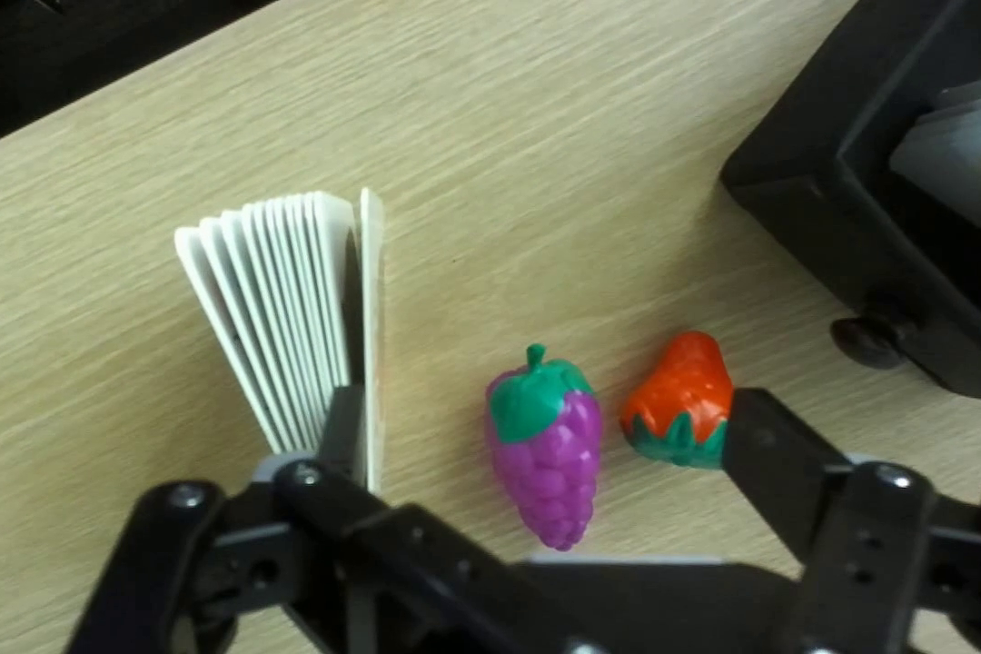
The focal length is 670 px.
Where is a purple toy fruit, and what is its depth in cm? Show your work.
Location: (545, 423)
Edge pixels: (490, 447), (599, 447)
Span in the image = 599 - 490 = 109 px
True span ~ 3.8 cm
Depth = focal length * true span / span in the image = 670 * 3.8 / 109 = 23.4 cm
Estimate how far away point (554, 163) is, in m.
0.257
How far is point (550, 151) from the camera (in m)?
0.257
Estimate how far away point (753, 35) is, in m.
0.252
